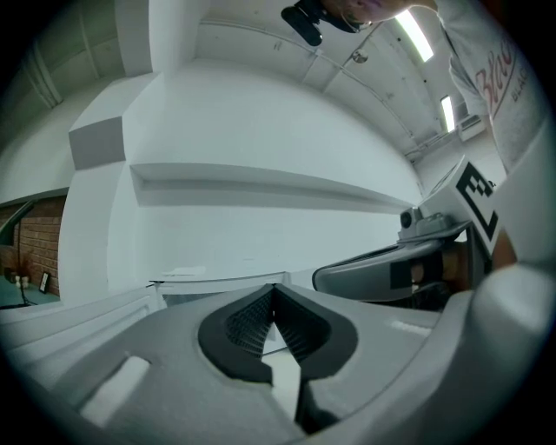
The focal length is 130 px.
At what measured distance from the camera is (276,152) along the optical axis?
0.71 meters

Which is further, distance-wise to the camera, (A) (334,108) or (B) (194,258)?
(A) (334,108)

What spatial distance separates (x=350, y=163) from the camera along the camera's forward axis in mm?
1003

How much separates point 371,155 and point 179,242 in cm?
204.2

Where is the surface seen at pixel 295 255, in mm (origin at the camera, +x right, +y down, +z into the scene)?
(126, 215, 775)

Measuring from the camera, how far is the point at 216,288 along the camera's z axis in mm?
286

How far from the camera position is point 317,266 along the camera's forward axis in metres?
0.81

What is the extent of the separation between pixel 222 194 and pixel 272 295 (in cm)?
70.0

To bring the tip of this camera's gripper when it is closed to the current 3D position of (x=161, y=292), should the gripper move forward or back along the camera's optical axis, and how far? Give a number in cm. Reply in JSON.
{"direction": "forward", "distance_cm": 11.9}

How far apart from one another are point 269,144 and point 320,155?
38.7 cm

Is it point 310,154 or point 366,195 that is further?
point 366,195

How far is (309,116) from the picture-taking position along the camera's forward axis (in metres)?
0.99

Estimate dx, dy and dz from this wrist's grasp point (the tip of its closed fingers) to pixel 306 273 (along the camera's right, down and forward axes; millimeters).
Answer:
(83, 101, 253)

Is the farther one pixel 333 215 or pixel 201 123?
pixel 333 215

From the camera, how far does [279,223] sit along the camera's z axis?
2.578 ft

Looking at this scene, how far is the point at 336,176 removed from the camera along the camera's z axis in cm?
86.6

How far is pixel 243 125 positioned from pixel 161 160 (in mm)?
498

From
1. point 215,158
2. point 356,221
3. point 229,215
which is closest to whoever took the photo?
point 215,158

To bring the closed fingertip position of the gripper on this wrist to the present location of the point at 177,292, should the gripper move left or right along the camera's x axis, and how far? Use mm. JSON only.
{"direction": "left", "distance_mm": 241}

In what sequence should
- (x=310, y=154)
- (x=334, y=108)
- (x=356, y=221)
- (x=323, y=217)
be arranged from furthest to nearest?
1. (x=334, y=108)
2. (x=356, y=221)
3. (x=323, y=217)
4. (x=310, y=154)

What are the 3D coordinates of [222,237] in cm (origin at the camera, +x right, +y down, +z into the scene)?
(-27.0, 8.8, 64.7)

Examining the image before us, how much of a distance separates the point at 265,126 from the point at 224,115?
26.8 centimetres

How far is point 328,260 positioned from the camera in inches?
33.91

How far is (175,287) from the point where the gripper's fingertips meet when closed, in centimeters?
30.1

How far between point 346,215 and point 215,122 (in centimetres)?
117.3

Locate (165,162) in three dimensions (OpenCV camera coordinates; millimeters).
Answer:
(-502, -265, 468)

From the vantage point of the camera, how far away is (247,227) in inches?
27.86
